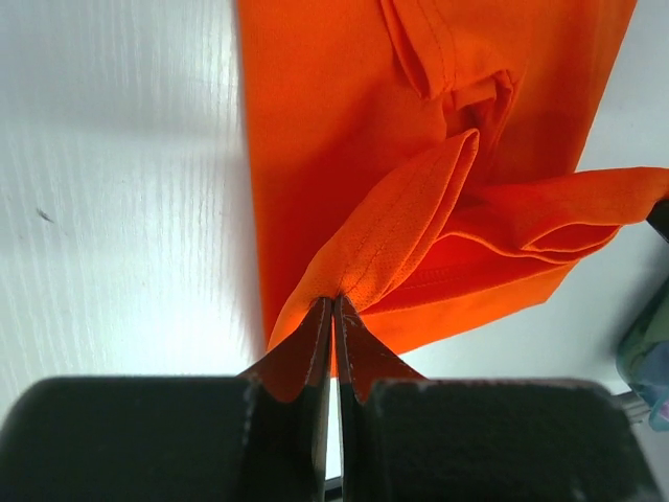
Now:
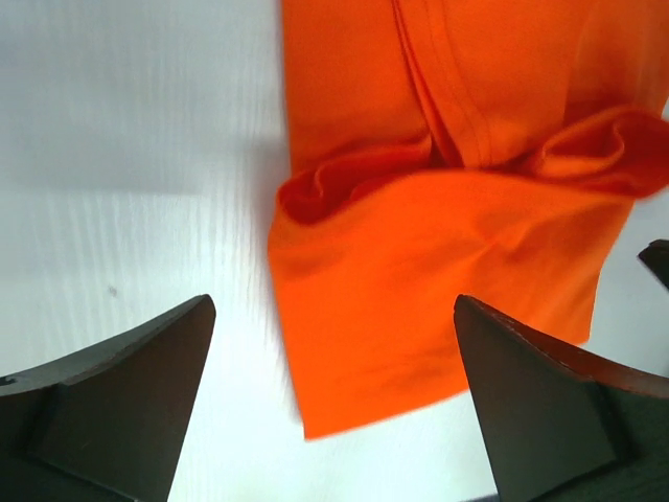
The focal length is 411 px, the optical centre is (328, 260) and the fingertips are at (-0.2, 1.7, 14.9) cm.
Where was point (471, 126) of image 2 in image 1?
[436, 38]
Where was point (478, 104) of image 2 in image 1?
[443, 15]
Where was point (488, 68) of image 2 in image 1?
out of view
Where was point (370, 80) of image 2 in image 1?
out of view
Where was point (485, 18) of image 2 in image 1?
out of view
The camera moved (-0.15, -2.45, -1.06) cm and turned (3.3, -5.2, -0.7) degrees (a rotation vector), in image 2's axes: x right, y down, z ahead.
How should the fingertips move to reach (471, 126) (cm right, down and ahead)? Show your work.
Same point in image 1: (436, 38)
Lens distortion: small
Without the rotation = (436, 38) rotated by (-3.3, 5.2, 0.7) degrees = (476, 63)
Shift in y = 63 - 126 = -63 px
Pixels from centre = 63 - 260 = -197 px
Depth = (focal length · move down - pixels from centre · move ahead) / shift = (411 · (-2.45) - (-197) · (-1.06)) / (-63) = (-1006.95 - 208.82) / (-63) = -1215.77 / (-63) = 19.3 cm
Right of the camera ≈ 6.9 cm
Down from the camera ≈ -6.5 cm
Offset = (right, down, depth) - fingertips = (6.9, -6.5, 19.3) - (-0.2, 1.7, 14.9) = (7.1, -8.2, 4.4) cm
Between the fingers? no
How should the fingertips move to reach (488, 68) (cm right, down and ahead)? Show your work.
Same point in image 1: out of view, so can't triangulate
Depth by eye ≈ 18.0 cm
Right of the camera ≈ 7.2 cm
Down from the camera ≈ -8.6 cm
Offset = (right, down, depth) - fingertips = (7.2, -8.6, 18.0) - (-0.2, 1.7, 14.9) = (7.4, -10.3, 3.1) cm
Between the fingers? no
